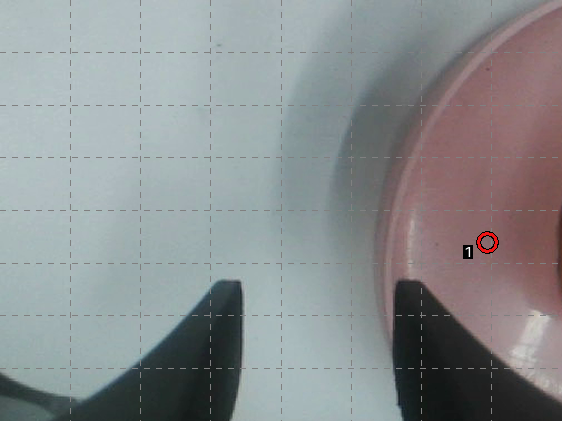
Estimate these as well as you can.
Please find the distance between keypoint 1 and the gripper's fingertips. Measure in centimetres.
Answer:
13.4
